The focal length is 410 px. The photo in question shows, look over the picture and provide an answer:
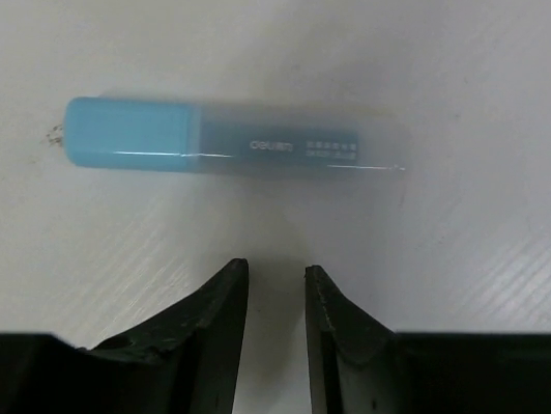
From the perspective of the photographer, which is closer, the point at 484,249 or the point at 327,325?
the point at 327,325

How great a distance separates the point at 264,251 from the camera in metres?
0.148

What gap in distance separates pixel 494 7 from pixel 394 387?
6.30 inches

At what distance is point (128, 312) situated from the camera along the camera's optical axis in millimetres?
148

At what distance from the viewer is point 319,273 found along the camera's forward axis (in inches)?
5.09

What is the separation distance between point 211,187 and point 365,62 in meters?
0.071

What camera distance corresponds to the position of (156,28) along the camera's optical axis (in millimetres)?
149

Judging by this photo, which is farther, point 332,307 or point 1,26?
point 1,26

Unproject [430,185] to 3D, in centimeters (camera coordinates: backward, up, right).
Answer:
(-14.8, 0.8, 5.7)

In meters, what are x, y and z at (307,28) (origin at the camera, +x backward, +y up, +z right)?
(-0.148, 0.064, 0.011)

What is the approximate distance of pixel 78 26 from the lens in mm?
149

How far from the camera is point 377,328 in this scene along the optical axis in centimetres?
8.5

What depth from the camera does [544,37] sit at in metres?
0.148

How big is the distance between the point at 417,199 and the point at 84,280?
0.125 meters

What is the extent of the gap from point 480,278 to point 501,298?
0.037 ft

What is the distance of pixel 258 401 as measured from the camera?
148 mm

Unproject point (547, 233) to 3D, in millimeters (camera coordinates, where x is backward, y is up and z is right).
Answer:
(-147, -10, 102)

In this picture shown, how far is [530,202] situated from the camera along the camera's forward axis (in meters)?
0.147

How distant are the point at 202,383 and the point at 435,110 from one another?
12.2 centimetres

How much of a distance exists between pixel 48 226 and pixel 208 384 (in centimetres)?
9.9

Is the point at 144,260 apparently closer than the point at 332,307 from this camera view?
No
